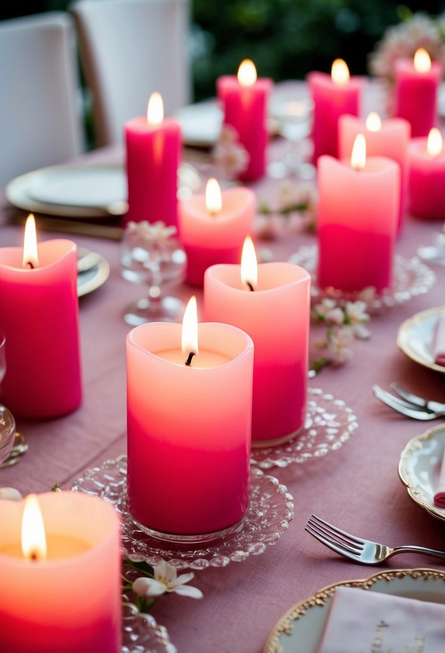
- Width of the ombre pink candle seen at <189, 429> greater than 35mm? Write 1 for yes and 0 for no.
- 1
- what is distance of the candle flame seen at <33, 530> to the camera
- 582mm.
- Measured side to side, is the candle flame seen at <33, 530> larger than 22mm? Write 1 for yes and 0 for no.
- 0
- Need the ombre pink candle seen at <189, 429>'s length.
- 124mm.
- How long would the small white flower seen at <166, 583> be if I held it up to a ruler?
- 37mm.
